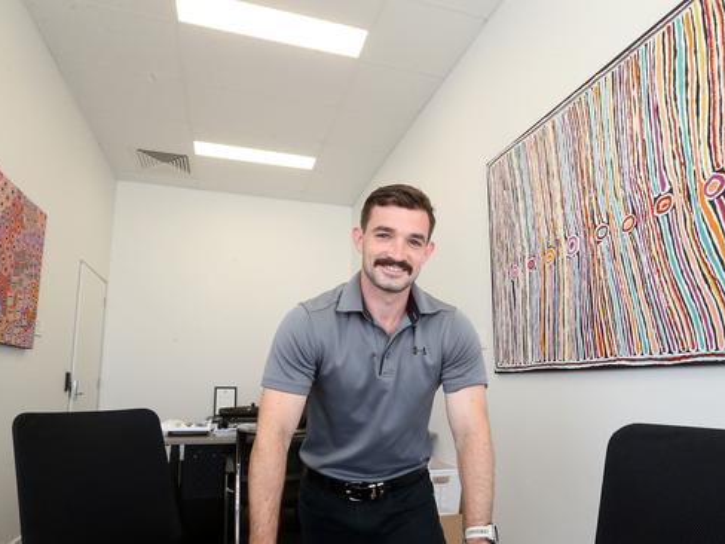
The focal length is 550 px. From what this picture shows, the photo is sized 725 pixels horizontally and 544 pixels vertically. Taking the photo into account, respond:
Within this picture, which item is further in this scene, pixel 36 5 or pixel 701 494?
pixel 36 5

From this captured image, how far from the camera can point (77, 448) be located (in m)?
1.48

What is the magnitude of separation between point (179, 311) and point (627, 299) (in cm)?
410

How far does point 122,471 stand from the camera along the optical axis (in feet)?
5.05

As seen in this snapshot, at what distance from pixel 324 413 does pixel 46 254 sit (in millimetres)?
2465

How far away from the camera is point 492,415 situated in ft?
8.19

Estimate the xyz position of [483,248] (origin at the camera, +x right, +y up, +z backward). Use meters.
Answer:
(0.60, 0.11, -2.72)

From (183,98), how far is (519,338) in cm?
259

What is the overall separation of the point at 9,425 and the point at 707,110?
10.2 ft

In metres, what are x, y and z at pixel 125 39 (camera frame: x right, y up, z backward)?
(-1.24, 1.22, -2.94)

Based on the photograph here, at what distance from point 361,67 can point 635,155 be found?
6.26 ft

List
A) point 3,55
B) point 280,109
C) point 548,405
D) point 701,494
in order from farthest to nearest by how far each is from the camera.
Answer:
point 280,109 → point 3,55 → point 548,405 → point 701,494

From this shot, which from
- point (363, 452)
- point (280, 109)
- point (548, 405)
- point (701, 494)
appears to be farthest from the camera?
point (280, 109)

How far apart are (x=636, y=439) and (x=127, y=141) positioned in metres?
4.19

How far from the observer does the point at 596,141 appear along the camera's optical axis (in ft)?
6.01

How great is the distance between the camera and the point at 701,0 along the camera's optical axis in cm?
143

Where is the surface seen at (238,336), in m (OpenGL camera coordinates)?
(-1.12, -0.59, -5.04)

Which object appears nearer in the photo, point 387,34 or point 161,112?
point 387,34

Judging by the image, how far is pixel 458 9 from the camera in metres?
2.67

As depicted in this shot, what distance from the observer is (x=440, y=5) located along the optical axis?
8.66ft

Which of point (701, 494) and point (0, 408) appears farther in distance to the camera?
point (0, 408)

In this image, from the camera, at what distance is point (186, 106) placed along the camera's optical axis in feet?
12.0

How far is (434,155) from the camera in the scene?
343cm
